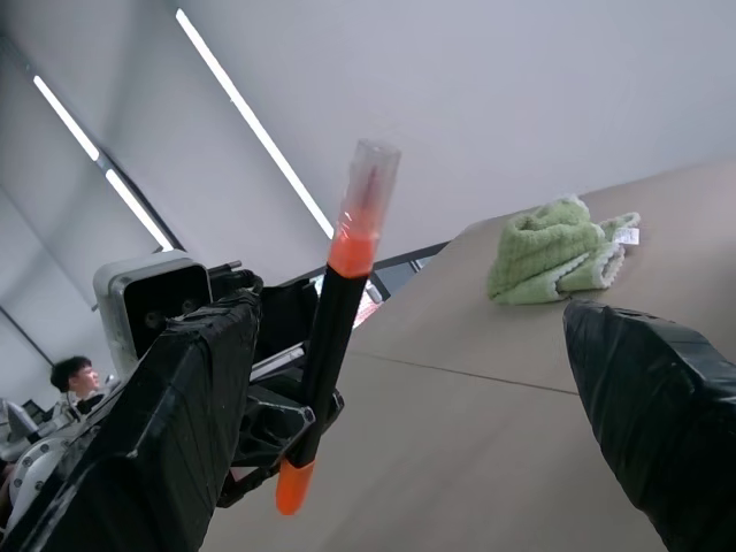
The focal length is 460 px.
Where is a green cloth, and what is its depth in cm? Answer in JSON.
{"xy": [556, 253], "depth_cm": 44.6}
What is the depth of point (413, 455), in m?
0.392
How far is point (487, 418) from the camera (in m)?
0.378
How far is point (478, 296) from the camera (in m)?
0.588
